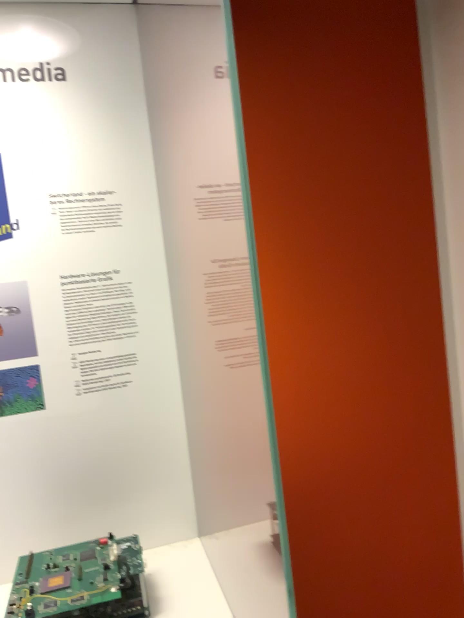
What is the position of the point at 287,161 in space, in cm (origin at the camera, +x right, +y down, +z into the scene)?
(12, -31, 113)

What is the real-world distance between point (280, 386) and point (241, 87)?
0.66 meters

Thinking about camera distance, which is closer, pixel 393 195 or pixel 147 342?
pixel 147 342

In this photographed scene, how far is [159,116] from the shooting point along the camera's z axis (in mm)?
769

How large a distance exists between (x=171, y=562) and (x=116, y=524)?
15 cm

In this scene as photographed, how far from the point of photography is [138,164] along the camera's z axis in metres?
0.76

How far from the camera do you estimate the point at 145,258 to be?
728 mm

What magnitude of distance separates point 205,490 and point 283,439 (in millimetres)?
348

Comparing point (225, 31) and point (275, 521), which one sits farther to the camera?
point (275, 521)

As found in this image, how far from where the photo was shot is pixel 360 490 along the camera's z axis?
1219mm

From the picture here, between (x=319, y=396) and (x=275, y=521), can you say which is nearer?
(x=275, y=521)

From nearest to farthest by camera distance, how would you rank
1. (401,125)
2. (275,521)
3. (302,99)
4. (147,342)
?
1. (147,342)
2. (275,521)
3. (302,99)
4. (401,125)

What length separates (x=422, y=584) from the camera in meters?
1.27

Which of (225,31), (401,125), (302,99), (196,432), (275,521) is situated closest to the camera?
(225,31)

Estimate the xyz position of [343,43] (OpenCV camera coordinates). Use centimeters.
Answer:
(25, -59, 116)

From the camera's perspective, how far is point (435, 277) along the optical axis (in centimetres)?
126

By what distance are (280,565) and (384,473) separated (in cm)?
41

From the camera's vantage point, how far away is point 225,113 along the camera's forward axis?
67 cm

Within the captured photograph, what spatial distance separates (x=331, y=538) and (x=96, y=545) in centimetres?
60

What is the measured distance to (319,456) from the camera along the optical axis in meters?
1.18

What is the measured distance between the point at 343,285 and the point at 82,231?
0.71 m

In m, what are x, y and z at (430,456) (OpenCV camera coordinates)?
(0.50, 0.38, 1.27)

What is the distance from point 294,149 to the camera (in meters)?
1.13
